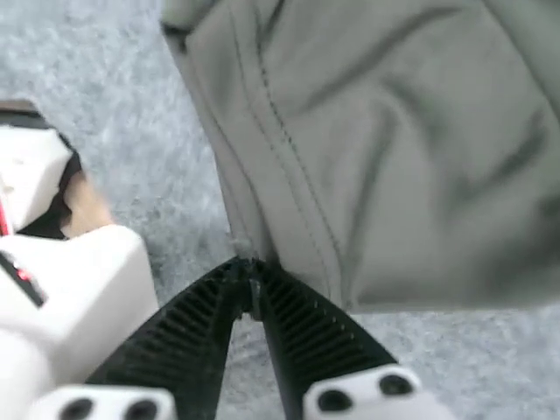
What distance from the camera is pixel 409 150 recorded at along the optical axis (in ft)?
0.38

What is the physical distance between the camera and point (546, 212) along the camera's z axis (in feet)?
0.38

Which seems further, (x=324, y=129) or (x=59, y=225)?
(x=59, y=225)

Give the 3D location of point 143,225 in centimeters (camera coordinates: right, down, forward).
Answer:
(-4.6, 0.8, 14.0)

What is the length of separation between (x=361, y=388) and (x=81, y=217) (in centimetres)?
11.1

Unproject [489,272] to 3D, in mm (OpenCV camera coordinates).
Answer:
(68, 22, 126)

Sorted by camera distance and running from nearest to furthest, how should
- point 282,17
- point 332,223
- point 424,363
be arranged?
1. point 282,17
2. point 332,223
3. point 424,363

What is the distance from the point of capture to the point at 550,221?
117 mm

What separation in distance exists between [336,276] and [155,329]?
60mm

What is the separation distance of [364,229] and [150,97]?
7.8 centimetres

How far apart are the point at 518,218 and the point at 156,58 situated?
4.60 inches

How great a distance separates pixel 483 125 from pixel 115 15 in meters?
0.11

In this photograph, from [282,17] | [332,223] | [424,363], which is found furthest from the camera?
[424,363]

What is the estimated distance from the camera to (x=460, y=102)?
110 mm

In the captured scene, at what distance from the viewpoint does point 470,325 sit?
0.14 metres

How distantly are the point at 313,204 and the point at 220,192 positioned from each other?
0.105ft

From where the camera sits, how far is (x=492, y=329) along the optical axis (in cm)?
14.3

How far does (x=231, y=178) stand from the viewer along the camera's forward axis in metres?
0.12

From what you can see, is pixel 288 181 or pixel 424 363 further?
pixel 424 363

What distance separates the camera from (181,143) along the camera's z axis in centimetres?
12.7

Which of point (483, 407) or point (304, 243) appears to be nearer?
point (304, 243)

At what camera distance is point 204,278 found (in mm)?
117

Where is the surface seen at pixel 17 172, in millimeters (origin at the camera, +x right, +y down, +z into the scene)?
(-78, -9, 121)
